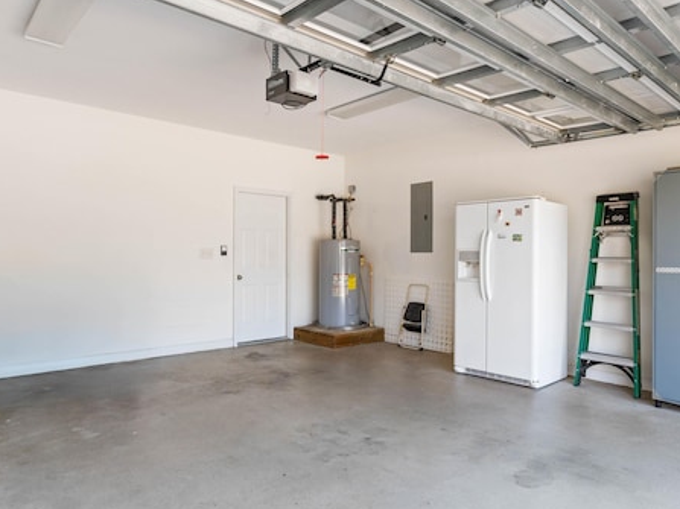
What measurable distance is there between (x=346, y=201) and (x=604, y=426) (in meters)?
4.88

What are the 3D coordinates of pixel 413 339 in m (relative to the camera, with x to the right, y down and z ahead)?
(0.99, 1.13, 6.86)

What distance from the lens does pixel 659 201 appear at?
4.18m

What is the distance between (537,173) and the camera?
559 cm

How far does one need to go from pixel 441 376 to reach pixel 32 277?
4.33m

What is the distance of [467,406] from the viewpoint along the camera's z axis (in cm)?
434

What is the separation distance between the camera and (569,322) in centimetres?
531

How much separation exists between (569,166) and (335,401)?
11.2 ft

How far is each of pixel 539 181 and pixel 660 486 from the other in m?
3.50

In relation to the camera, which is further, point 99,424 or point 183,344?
point 183,344

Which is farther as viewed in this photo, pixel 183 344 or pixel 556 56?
pixel 183 344

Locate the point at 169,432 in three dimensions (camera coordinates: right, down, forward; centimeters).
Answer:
(-122, 127, 383)

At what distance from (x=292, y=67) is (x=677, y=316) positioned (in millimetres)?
3727

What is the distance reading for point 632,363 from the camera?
15.0ft

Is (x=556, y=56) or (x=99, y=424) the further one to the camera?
(x=99, y=424)

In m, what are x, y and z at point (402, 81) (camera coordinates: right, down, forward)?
(0.43, -1.20, 3.47)

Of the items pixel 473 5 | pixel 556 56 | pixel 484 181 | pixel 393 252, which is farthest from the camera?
pixel 393 252

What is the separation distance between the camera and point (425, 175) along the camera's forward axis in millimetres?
6806

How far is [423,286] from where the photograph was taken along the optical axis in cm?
684

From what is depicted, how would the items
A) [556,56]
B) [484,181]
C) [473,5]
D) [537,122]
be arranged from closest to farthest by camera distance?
[473,5] → [556,56] → [537,122] → [484,181]

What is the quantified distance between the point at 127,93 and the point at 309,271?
3625 mm

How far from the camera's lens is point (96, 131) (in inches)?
226

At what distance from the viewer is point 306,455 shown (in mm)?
3389
